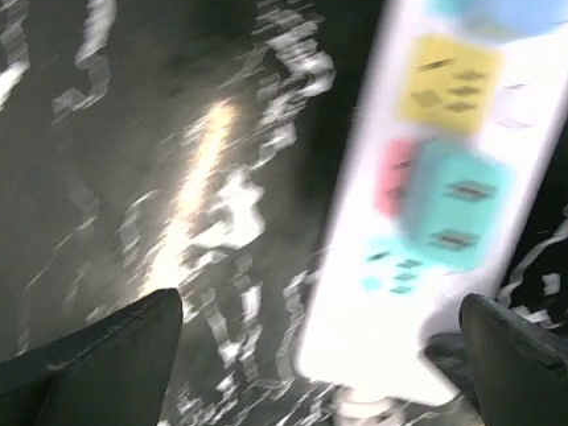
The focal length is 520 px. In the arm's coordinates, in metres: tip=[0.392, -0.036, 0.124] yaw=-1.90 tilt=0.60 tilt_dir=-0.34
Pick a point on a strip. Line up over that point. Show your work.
Strip: pixel (485, 115)
Going straight down, the gripper lands at: (322, 219)
Gap right in the picture: about 0.067 m
Gap up in the picture: about 0.052 m
Picture right, in the arm's axes = (cos(yaw), sin(yaw)) = (cos(-1.90), sin(-1.90)) = (-0.323, -0.946)
Picture up, in the arm's axes = (-sin(yaw), cos(yaw)) = (0.946, -0.323)
Move = gap right * picture right + gap up * picture up = 0.067 * (-0.323, -0.946) + 0.052 * (0.946, -0.323) = (0.028, -0.080) m
Target = tip + move = (0.392, -0.036) + (0.028, -0.080) = (0.420, -0.116) m
Length of the move = sqrt(0.028^2 + (-0.080)^2) = 0.085 m
Already lined up (within 0.02 m)? 0.085 >= 0.02, so no
